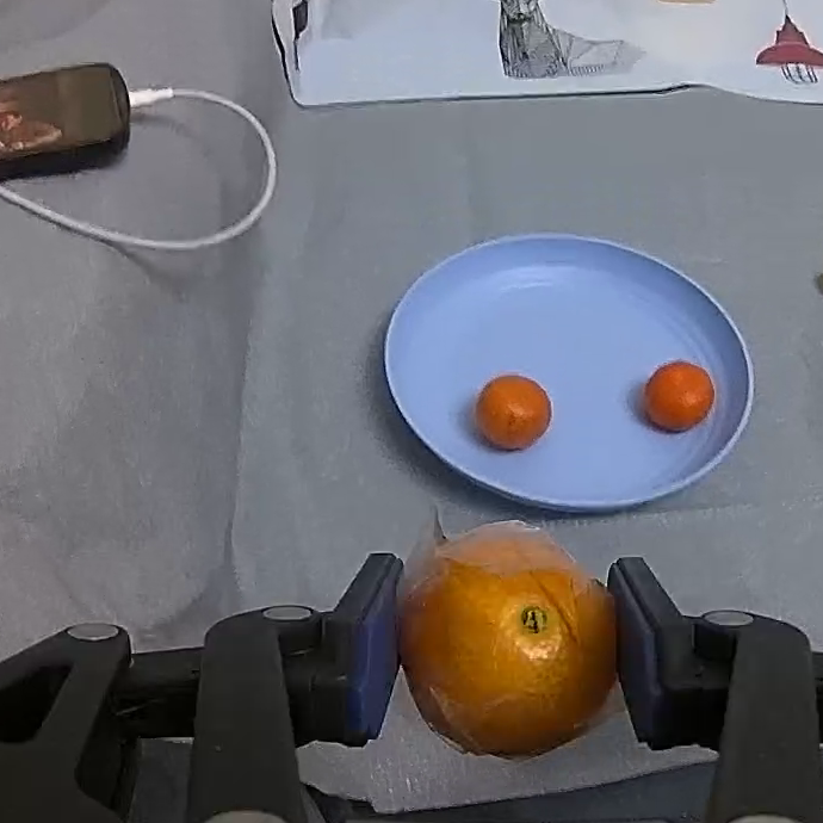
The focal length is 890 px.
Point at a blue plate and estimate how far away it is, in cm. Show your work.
Position in the image: (587, 316)
Edges: (394, 314), (741, 430)
Apparent size = sqrt((741 - 394)**2 + (430 - 314)**2) = 366 px
Physical size ~ 20.1 cm
Distance from the camera = focal length * physical size / apparent size = 890 * 20.1 / 366 = 48.9 cm
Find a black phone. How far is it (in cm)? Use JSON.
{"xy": [44, 123], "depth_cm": 35.9}
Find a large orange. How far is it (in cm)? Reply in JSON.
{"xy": [508, 639], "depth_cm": 11.8}
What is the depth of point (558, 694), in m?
0.117
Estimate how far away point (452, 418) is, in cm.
46.4
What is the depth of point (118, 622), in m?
0.290
